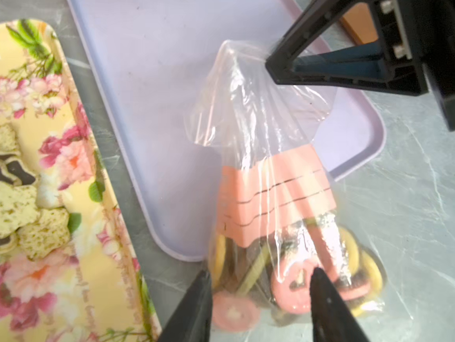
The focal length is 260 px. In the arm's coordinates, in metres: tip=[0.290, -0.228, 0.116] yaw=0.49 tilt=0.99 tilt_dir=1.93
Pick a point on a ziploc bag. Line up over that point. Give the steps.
Ziploc bag: at (280, 234)
Where the gripper would land: (234, 285)
Error right in the image ~ 0.014 m
Error up in the image ~ 0.021 m
Image right, in the arm's axes = (cos(yaw), sin(yaw)) = (cos(0.49), sin(0.49)) = (0.882, 0.471)
Image up, in the arm's axes = (-sin(yaw), cos(yaw)) = (-0.471, 0.882)
Move = error right * image right + error up * image up = 0.014 * (0.882, 0.471) + 0.021 * (-0.471, 0.882) = (0.002, 0.025) m
New position = tip + move = (0.290, -0.228) + (0.002, 0.025) = (0.292, -0.203) m
Length of the move = sqrt(0.002**2 + 0.025**2) = 0.025 m
Lined up before moving (within 0.02 m)? 0.025 >= 0.02, so no
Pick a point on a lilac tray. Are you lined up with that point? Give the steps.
Lilac tray: at (157, 4)
Where the gripper would land: (234, 285)
Error right in the image ~ -0.096 m
Error up in the image ~ 0.246 m
Image right, in the arm's axes = (cos(yaw), sin(yaw)) = (cos(0.49), sin(0.49)) = (0.882, 0.471)
Image up, in the arm's axes = (-sin(yaw), cos(yaw)) = (-0.471, 0.882)
Move = error right * image right + error up * image up = -0.096 * (0.882, 0.471) + 0.246 * (-0.471, 0.882) = (-0.201, 0.172) m
New position = tip + move = (0.290, -0.228) + (-0.201, 0.172) = (0.089, -0.056) m
Length of the move = sqrt((-0.201)**2 + 0.172**2) = 0.265 m
Lined up (within 0.02 m)? 0.265 >= 0.02, so no
